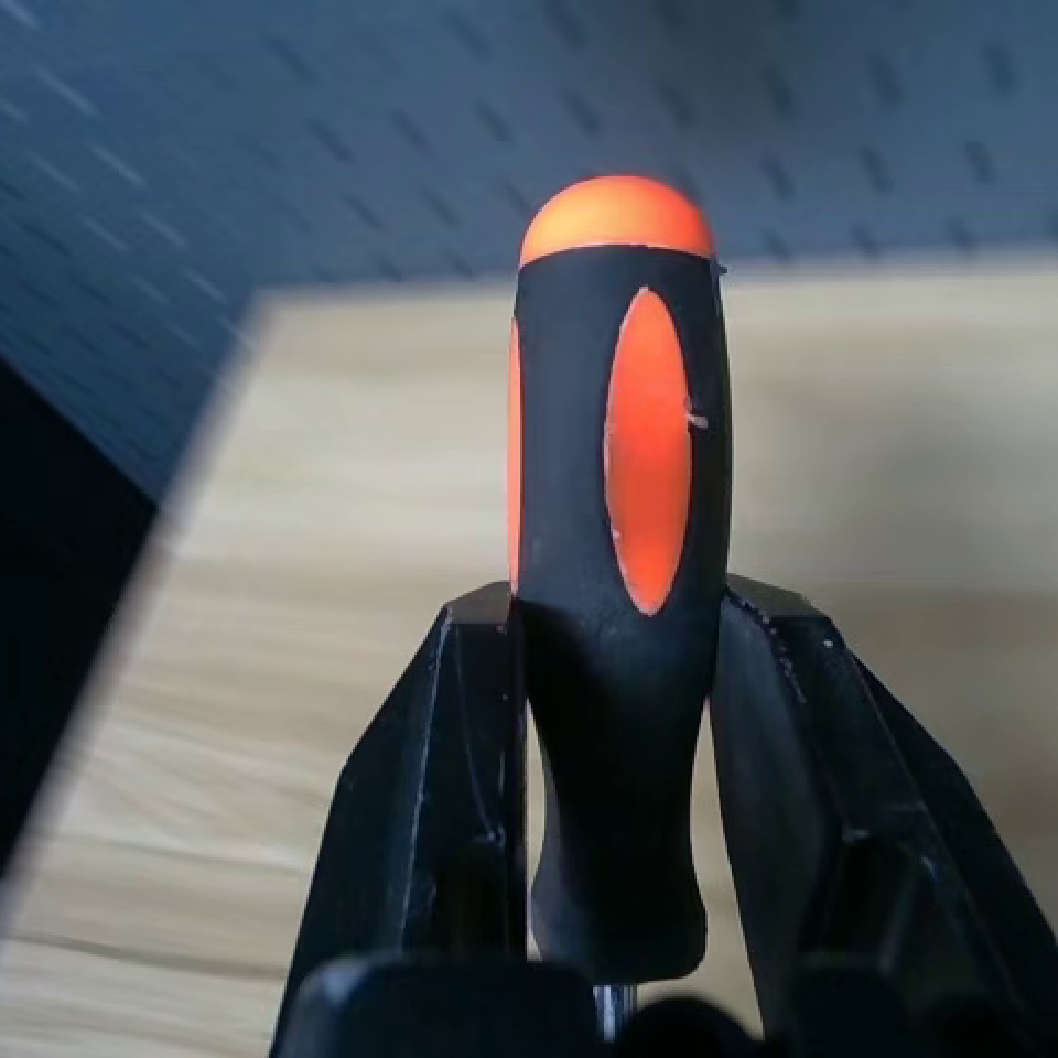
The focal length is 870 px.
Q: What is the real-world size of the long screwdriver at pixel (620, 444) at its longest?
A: about 9.0 centimetres
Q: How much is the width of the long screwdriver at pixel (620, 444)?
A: about 2.3 centimetres
